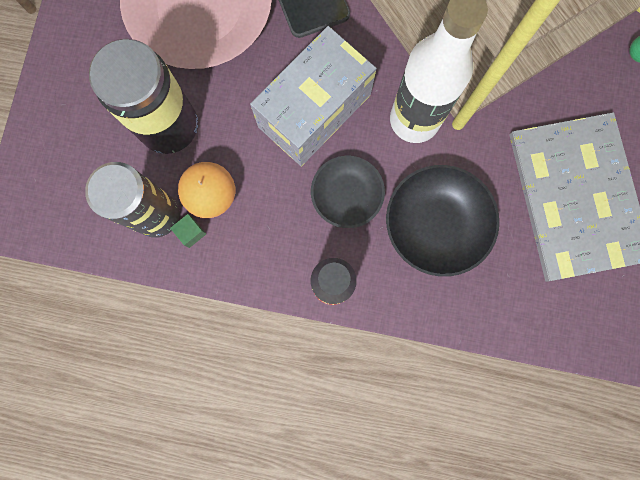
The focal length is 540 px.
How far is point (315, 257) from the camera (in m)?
0.614
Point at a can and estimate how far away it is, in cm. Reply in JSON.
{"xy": [131, 200], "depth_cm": 48.7}
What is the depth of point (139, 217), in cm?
51.3
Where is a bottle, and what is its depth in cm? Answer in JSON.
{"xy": [333, 281], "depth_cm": 50.2}
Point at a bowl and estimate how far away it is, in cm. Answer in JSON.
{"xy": [442, 220], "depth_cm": 61.5}
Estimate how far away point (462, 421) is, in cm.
139.6
